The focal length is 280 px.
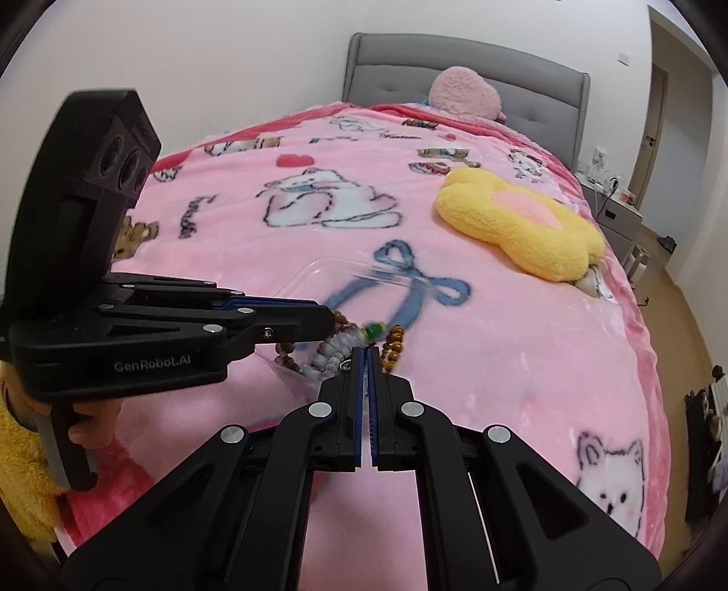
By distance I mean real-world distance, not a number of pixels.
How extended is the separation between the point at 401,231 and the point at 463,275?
11.2 centimetres

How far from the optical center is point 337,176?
0.529 metres

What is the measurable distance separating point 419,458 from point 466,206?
37.3 cm

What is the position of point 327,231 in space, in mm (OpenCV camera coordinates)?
(-44, -74, 359)

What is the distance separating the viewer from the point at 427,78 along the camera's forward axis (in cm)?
129.7

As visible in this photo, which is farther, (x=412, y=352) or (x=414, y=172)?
(x=414, y=172)

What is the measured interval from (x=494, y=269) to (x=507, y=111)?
1452mm

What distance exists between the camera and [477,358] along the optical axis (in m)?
0.218

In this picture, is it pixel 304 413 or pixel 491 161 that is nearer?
pixel 304 413

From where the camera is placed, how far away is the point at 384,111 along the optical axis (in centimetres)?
124.4

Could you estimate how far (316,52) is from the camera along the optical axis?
120.4 cm

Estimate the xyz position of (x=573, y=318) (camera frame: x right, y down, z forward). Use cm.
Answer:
(24.9, 3.6, 25.7)

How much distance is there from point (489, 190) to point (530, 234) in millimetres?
150

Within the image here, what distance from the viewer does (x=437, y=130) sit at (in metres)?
1.080

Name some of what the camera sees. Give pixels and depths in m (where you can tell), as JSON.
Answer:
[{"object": "nightstand", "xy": [614, 214]}, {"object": "tray", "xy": [319, 273], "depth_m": 0.293}, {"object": "bracelets", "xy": [337, 353]}]

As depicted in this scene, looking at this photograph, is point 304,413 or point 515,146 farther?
point 515,146

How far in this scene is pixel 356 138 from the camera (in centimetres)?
80.2

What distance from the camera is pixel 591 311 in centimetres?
27.1
